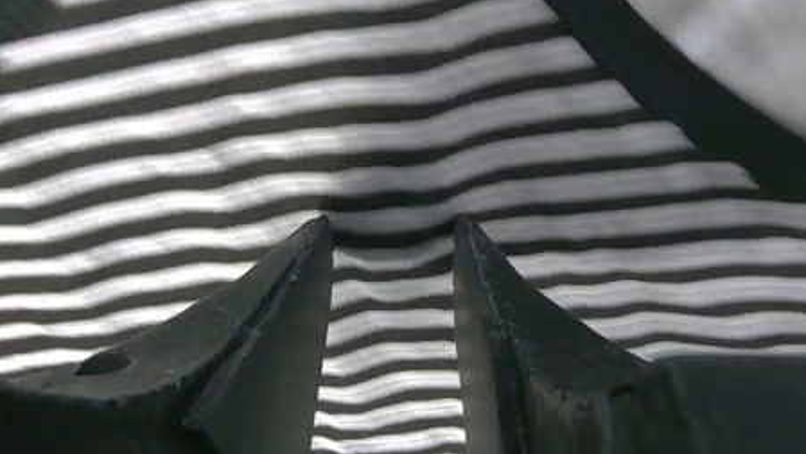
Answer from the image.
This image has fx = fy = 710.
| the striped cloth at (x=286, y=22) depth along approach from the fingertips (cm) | 2.2 |
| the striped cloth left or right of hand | left |
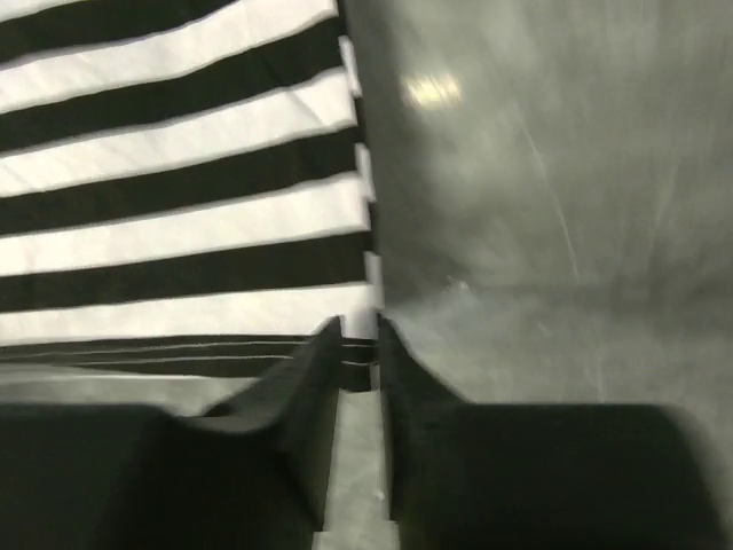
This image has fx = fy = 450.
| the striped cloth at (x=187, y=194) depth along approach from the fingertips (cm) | 8.7 |
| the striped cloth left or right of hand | left |
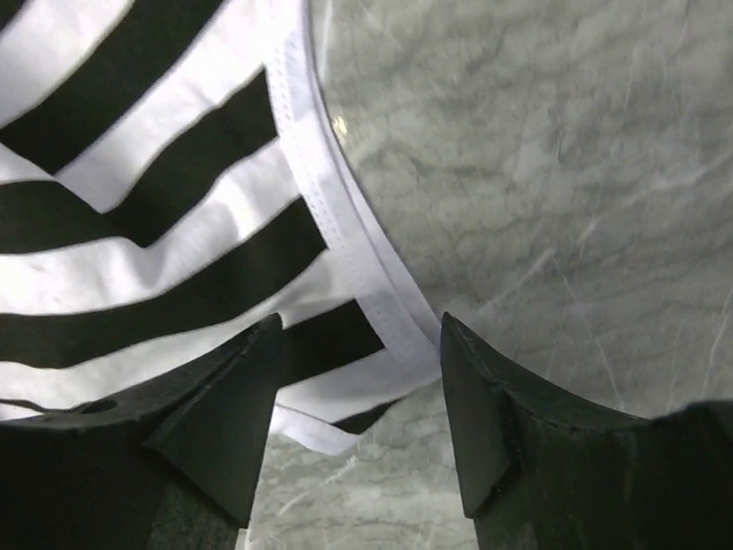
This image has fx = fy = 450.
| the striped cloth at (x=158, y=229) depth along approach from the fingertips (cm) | 3.0 |
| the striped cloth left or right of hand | left |
